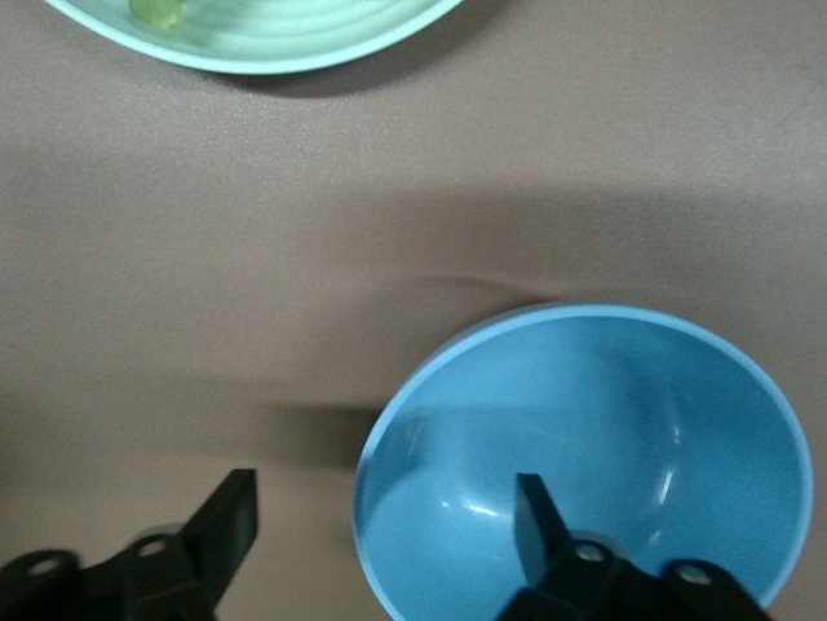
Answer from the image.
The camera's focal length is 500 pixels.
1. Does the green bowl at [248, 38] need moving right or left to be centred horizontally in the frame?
right
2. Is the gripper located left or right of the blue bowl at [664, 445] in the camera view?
left
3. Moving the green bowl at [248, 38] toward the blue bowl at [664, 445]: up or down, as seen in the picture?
down
